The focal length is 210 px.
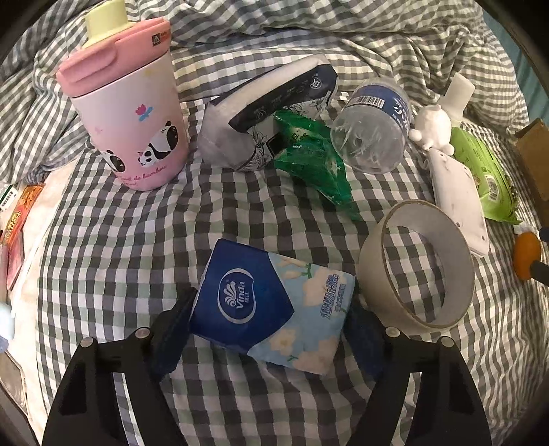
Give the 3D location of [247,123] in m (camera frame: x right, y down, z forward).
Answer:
(-0.012, -0.069, 0.117)

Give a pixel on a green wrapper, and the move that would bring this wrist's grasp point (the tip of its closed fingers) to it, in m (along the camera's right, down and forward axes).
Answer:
(316, 161), offset (0.032, -0.082, -0.003)

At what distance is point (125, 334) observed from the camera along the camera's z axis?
0.332 feet

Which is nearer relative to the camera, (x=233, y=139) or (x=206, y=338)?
(x=206, y=338)

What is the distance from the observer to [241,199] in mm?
147

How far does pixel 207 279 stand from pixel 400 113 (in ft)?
0.572

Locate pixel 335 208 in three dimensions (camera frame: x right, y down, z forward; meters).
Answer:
(0.047, -0.018, 0.140)

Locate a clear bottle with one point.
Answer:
(374, 127)

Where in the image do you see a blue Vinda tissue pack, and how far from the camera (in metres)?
(271, 309), 0.090 metres

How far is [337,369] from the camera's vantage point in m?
0.095

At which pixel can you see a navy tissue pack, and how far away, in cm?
(268, 110), 12.6 cm

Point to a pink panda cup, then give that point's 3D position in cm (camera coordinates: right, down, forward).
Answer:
(130, 113), at (-8.6, -7.7, 9.7)

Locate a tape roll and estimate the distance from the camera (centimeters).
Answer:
(417, 264), 12.0 centimeters

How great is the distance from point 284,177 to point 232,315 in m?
0.103

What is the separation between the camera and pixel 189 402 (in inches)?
3.43

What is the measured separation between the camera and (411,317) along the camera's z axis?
77mm

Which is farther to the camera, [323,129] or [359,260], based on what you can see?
[323,129]

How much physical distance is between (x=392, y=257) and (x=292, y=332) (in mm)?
87

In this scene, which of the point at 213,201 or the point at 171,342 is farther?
the point at 213,201

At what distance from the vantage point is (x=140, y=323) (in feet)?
0.347

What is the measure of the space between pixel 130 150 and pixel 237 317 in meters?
0.134

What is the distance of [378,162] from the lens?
14.6 centimetres

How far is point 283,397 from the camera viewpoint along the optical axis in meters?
0.090
